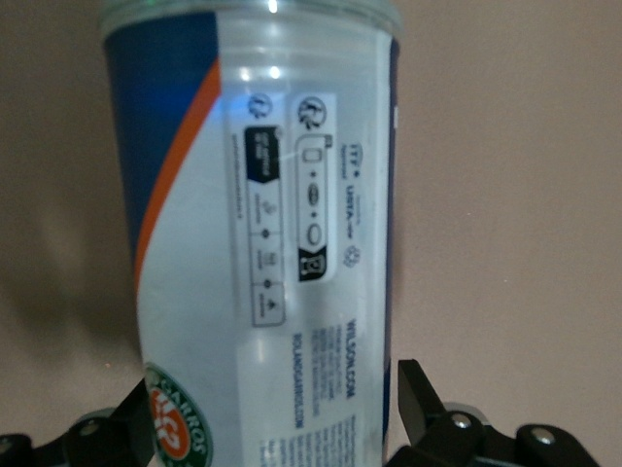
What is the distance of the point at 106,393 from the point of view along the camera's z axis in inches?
6.47

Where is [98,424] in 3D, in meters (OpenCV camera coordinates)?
(-0.062, 0.054, 0.107)

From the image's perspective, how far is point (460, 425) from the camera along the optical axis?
10.3cm

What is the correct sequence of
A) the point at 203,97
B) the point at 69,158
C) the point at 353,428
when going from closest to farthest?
the point at 203,97 < the point at 353,428 < the point at 69,158

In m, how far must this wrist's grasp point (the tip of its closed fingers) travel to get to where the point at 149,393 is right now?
0.07

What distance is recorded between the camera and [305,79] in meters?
0.08

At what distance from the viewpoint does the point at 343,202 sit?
0.09 metres

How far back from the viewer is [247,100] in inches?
3.10

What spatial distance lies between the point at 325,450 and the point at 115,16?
11.8 cm

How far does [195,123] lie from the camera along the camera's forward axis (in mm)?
80

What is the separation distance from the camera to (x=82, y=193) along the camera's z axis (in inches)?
5.85

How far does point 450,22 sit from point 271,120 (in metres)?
0.12

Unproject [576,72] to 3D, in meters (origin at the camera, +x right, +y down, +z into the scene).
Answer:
(0.125, -0.077, 0.176)

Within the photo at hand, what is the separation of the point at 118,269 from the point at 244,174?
10.4cm

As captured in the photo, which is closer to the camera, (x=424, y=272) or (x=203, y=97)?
(x=203, y=97)

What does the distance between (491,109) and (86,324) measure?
202 millimetres

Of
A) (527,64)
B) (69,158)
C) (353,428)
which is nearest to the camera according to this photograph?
(353,428)

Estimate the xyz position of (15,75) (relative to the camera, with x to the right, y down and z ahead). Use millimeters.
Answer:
(-110, -59, 137)

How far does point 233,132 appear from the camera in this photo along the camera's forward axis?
8.0 cm

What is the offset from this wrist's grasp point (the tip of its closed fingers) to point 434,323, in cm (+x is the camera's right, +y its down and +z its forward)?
(7.1, -1.6, 2.2)

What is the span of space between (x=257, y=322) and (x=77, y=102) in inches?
4.65

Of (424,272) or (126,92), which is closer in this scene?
(126,92)

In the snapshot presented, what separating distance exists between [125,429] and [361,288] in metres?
0.08

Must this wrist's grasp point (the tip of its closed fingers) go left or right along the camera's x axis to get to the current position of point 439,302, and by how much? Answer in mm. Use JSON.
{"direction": "right", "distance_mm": 73}

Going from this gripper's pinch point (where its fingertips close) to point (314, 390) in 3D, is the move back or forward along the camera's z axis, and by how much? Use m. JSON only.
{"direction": "back", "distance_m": 0.069}

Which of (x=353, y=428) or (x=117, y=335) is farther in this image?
(x=117, y=335)

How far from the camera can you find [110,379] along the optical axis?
0.16m
